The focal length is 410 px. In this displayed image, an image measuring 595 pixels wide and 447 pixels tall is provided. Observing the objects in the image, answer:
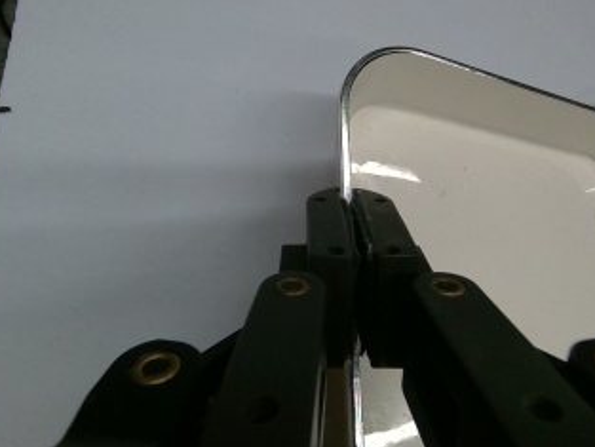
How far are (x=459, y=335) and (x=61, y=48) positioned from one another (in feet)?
0.483

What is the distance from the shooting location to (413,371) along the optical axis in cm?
7.5

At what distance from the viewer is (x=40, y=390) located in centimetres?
10.1

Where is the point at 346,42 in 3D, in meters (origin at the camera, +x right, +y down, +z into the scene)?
(0.021, -0.075, 0.170)

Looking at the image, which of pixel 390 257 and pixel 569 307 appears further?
pixel 569 307

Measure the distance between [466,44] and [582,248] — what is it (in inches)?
4.20

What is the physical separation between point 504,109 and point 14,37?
0.173 m

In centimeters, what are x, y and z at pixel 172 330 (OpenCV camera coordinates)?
(-3.4, 2.9, 11.4)

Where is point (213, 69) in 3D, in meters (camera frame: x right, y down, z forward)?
(-0.029, -0.055, 0.147)

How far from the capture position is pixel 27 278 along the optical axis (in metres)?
0.110

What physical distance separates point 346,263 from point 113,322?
0.069 meters

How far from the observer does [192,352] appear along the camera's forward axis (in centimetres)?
6.2

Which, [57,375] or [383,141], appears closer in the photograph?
[57,375]

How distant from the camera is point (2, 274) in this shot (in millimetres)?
109

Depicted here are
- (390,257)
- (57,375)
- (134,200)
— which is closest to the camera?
(390,257)

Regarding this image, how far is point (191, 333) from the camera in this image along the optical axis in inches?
4.52

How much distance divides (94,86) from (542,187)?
0.558 feet

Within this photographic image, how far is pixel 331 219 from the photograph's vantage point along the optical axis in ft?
0.308

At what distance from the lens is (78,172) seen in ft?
0.405

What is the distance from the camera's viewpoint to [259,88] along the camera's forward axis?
14.9cm

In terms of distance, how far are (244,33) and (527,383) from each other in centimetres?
14.9

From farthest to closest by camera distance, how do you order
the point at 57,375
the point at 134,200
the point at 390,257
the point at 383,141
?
the point at 383,141, the point at 134,200, the point at 57,375, the point at 390,257
